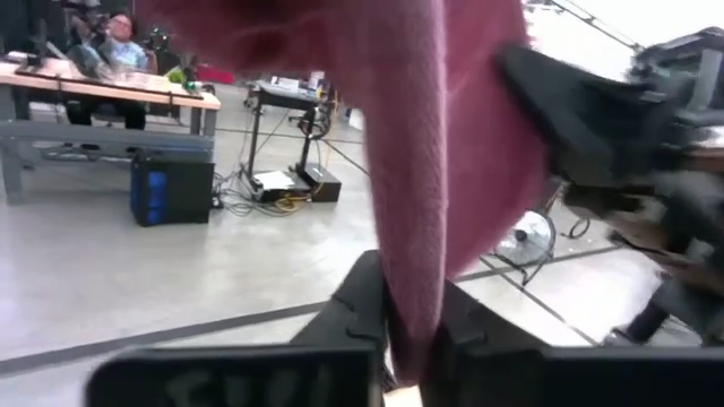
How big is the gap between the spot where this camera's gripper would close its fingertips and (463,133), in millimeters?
77

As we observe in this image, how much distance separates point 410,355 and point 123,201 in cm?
337.4

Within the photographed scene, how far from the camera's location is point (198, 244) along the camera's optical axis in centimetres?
262.9

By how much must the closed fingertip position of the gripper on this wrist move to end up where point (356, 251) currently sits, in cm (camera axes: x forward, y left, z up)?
(310.6, 8.5, -37.1)

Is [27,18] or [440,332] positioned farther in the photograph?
[27,18]

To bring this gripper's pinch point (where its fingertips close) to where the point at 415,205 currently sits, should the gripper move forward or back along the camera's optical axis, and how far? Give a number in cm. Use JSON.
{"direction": "back", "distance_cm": 3.8}

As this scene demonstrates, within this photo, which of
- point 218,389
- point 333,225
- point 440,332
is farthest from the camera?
point 333,225

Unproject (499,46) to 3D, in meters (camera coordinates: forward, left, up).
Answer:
(0.161, -0.059, 0.071)

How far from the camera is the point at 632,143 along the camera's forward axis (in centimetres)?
16.0

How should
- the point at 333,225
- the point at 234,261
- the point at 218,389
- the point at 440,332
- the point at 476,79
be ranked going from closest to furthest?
the point at 218,389 < the point at 440,332 < the point at 476,79 < the point at 234,261 < the point at 333,225

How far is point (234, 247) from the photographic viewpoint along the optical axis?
107.54 inches

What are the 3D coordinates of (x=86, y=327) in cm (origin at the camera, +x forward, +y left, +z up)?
(174.2, 134.1, -57.9)

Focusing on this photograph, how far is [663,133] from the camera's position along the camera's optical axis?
15.7 cm

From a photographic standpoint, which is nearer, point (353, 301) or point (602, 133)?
point (353, 301)

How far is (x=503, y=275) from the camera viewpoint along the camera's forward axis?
3.441 metres

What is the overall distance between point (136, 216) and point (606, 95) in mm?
3089

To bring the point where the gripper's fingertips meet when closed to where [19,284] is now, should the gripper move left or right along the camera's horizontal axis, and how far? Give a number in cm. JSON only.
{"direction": "left", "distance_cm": 178.6}

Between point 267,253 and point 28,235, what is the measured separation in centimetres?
143.5

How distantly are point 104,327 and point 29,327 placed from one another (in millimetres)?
286

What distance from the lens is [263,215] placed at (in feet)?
10.858

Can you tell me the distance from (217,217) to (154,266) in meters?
0.816

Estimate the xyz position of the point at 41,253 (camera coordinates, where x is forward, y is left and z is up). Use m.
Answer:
(2.102, 1.880, -0.272)

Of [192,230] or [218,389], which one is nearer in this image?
[218,389]

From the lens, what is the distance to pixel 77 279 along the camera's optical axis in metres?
1.993

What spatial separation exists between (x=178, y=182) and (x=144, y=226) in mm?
393

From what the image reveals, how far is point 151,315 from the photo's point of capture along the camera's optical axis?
191.8cm

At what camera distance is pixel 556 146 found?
0.165 m
